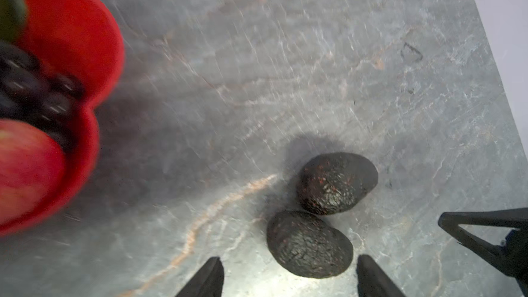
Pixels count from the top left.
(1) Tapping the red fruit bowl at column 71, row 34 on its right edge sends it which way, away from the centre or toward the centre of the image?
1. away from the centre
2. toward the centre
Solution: 1
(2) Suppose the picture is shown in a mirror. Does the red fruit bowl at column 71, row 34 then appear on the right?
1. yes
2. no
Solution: 1
